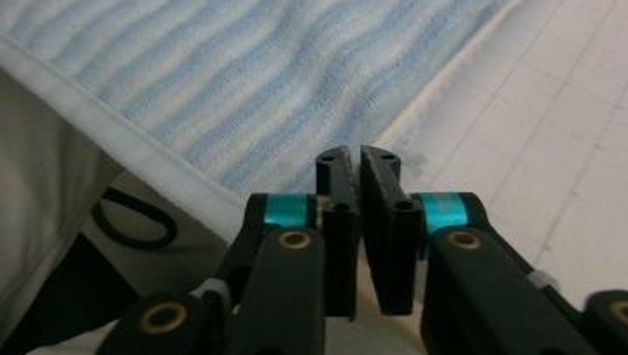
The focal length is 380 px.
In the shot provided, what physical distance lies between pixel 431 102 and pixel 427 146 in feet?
0.068

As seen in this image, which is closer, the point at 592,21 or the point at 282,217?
the point at 282,217

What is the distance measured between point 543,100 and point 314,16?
10.3cm

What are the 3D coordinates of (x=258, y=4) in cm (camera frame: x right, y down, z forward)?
(-2.6, -8.1, 17.4)

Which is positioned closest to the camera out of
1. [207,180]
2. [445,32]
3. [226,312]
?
[226,312]

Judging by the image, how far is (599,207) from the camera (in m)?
0.124

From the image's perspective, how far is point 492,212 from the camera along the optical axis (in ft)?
0.405

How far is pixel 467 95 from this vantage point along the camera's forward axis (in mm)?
148

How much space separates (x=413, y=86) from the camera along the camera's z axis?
5.91 inches

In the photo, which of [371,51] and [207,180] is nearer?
[207,180]

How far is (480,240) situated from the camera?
69 mm

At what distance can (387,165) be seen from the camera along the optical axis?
0.294ft

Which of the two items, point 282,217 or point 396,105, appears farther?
point 396,105

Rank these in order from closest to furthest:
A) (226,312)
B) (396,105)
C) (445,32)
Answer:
(226,312), (396,105), (445,32)

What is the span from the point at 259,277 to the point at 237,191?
0.068m

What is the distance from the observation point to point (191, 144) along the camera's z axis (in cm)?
12.7

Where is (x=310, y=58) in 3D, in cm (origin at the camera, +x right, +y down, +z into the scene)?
(-0.1, -5.0, 15.9)

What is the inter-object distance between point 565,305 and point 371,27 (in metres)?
0.138

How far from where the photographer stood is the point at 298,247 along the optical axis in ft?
0.224

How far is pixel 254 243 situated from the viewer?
78 mm

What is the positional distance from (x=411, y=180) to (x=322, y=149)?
34 millimetres

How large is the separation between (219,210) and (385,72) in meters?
0.086

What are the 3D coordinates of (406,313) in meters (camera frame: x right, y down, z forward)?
(0.019, 0.029, 0.080)
